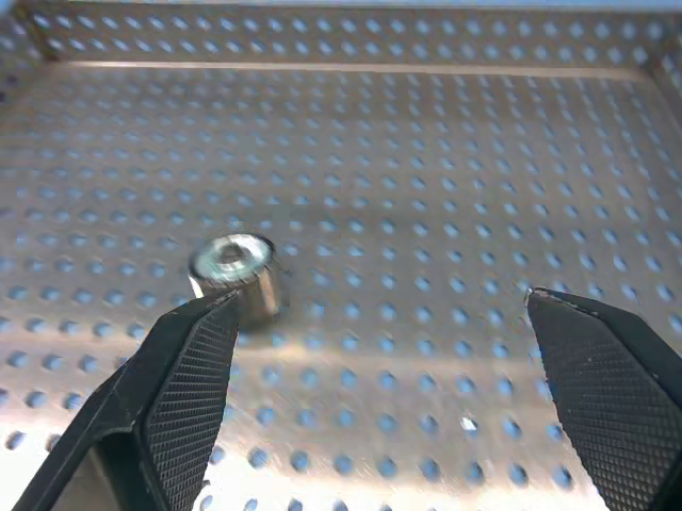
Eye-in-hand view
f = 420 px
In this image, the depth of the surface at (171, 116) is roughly 0.30 m.
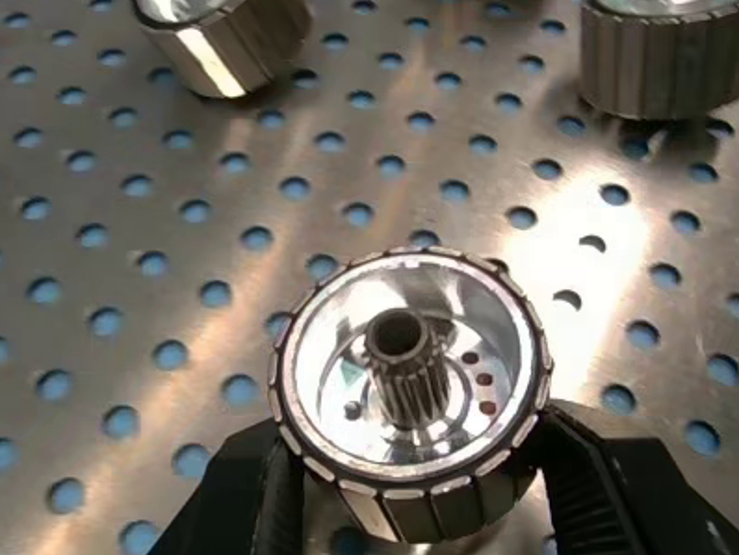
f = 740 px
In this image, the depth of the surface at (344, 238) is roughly 0.16 m.
